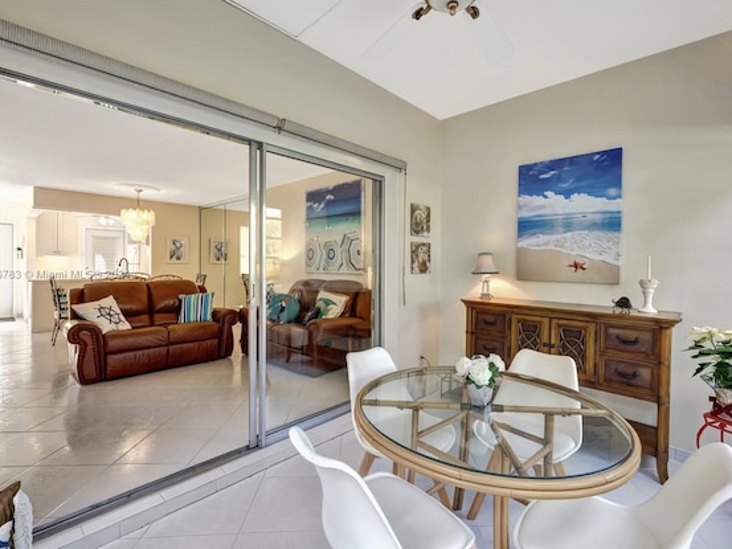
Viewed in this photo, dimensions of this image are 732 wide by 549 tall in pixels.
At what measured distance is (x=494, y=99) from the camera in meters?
3.27

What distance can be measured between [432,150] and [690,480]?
335cm

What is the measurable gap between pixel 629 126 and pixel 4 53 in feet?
11.9

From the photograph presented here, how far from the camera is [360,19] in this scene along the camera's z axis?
2281 mm

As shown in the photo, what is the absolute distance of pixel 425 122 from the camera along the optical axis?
145 inches

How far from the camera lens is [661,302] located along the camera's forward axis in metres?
2.45

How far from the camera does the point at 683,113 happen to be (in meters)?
2.36

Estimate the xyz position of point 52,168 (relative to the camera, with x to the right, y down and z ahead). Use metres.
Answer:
(-3.93, -1.33, 4.71)

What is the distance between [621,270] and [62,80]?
11.6ft

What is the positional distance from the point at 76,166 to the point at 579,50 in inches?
219

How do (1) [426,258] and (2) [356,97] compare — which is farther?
(1) [426,258]

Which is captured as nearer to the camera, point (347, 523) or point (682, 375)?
point (347, 523)

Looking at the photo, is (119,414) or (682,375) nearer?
(682,375)

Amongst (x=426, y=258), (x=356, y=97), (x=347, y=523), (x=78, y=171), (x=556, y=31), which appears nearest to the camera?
(x=347, y=523)

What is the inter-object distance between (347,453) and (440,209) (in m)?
2.53

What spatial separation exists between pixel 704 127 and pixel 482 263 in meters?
1.74

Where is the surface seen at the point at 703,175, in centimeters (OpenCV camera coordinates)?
(226, -66, 228)

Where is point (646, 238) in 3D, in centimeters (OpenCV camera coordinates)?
(205, -26, 250)

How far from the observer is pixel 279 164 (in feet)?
8.81

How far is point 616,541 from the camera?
1.13 metres

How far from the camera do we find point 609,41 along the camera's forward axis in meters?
2.36

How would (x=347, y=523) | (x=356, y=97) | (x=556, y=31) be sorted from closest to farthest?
(x=347, y=523) < (x=556, y=31) < (x=356, y=97)

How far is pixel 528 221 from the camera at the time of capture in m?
3.08
